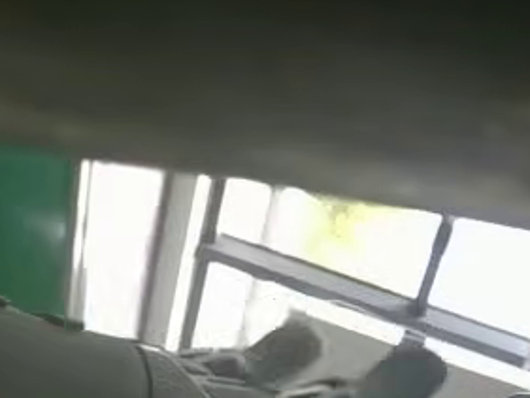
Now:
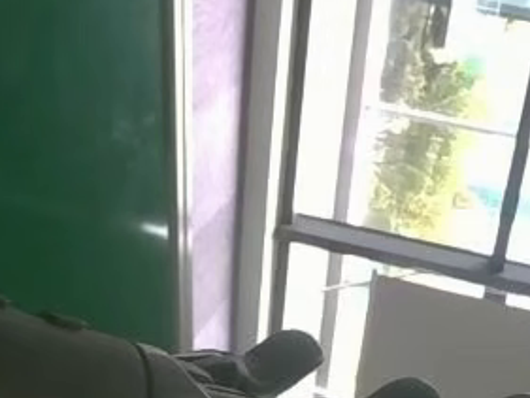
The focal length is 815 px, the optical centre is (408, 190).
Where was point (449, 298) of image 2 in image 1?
[367, 337]
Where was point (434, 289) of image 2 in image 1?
[353, 325]
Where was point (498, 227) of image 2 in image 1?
[424, 272]
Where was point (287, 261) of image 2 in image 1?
[204, 280]
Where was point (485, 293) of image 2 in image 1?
[404, 334]
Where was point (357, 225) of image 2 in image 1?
[283, 252]
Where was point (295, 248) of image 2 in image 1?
[214, 268]
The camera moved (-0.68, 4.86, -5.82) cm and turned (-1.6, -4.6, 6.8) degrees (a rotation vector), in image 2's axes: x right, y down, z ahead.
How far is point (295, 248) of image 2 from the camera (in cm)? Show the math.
Match in image 1: (214, 268)
Lens distortion: small
With the camera's turn undone = (214, 268) rotated by (1.6, 4.6, -6.8) degrees = (291, 262)
Parallax in y = 262 − 248 = 14 px
Pixels from centre = 262 − 190 = 72 px
Depth = (focal length × move down − pixels from centre × move ahead) ÷ parallax = (815 × 4.86 − 72 × (-5.82)) ÷ 14 = (3960.9 − (-419.04)) ÷ 14 = 4379.94 ÷ 14 = 312.9 cm
